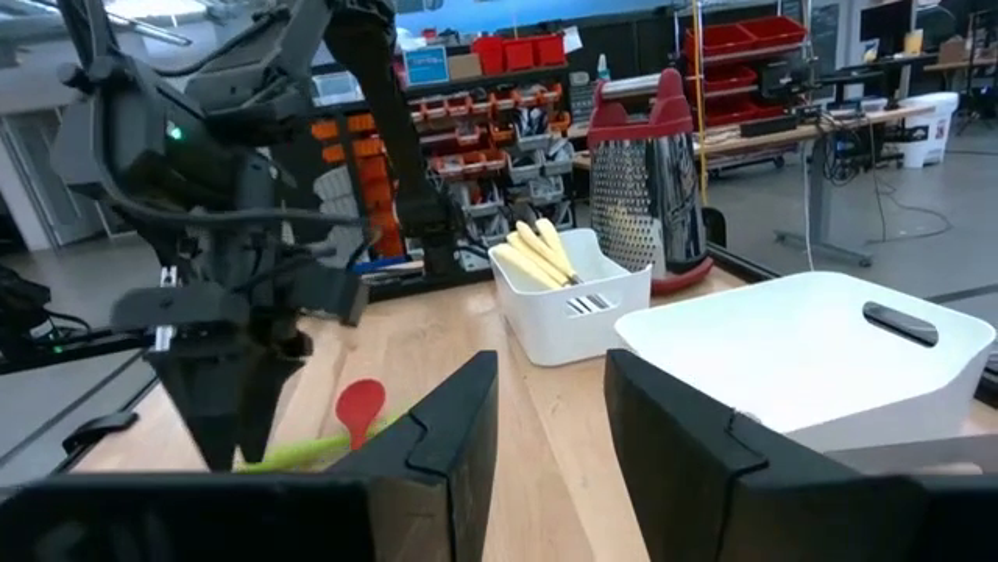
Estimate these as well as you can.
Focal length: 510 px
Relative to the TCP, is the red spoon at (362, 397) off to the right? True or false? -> false
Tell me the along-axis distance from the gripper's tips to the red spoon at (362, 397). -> 11.4 in
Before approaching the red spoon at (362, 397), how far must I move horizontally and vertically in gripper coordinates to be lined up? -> 5.3 in to the left / 7.6 in down
